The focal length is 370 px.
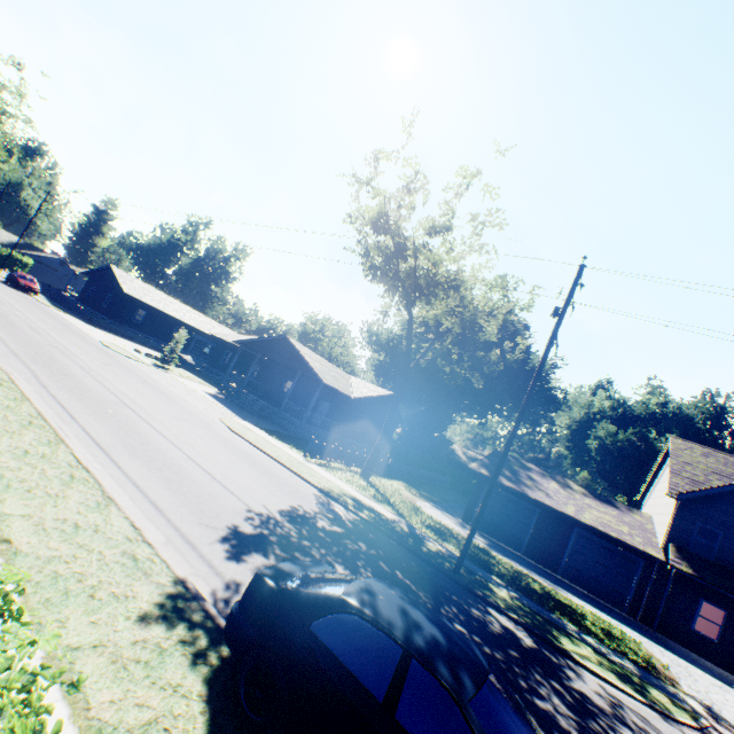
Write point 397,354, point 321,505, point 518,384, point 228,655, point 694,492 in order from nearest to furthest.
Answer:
1. point 228,655
2. point 321,505
3. point 694,492
4. point 397,354
5. point 518,384

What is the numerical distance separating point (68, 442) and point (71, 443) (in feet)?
0.23

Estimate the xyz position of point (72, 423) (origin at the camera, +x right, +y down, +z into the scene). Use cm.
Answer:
(-788, 152, 983)

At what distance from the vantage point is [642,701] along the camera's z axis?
9.26m

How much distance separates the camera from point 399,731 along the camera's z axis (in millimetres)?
3348

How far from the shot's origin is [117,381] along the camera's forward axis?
56.6 feet

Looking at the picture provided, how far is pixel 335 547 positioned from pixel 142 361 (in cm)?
2385

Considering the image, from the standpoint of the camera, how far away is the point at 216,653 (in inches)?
179

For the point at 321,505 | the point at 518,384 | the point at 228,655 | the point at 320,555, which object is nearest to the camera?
the point at 228,655

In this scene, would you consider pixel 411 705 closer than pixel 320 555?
Yes

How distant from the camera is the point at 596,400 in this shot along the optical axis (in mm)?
55812

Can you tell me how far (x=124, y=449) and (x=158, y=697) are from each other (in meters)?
7.59

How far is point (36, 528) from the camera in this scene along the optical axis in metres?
5.20

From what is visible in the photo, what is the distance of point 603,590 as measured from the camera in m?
20.4

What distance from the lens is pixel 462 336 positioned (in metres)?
47.1

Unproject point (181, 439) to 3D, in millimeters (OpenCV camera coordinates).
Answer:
(-6541, 2572, 12961)

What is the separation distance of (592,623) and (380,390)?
23675 mm

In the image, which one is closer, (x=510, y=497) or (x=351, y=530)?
(x=351, y=530)

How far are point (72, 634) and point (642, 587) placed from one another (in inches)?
1006

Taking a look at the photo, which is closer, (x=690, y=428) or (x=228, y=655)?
(x=228, y=655)

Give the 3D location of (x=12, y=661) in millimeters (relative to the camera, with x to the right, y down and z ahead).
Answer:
(-1666, 1381, 1723)

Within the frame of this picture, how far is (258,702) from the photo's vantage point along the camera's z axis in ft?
13.0

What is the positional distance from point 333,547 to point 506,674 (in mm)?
4653
